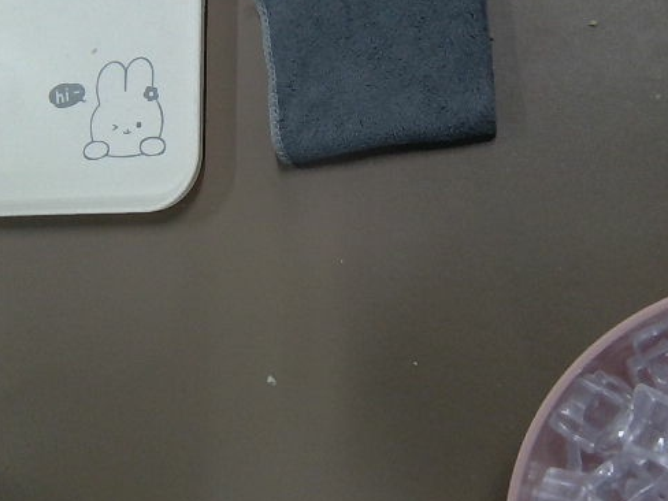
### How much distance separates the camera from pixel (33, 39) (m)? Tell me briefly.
Along the camera's viewing axis, pixel (33, 39) is 0.424m out.

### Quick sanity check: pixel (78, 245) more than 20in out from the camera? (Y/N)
N

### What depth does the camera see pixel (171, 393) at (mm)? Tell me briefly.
The distance between the lens and pixel (171, 393) is 384mm.

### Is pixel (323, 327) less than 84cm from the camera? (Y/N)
Y

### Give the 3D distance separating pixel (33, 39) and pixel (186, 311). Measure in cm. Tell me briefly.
Straight-line distance, pixel (33, 39) to pixel (186, 311): 21.6cm.

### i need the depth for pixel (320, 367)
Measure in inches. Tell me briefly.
Seen from the camera, pixel (320, 367) lies at a depth of 14.0in.

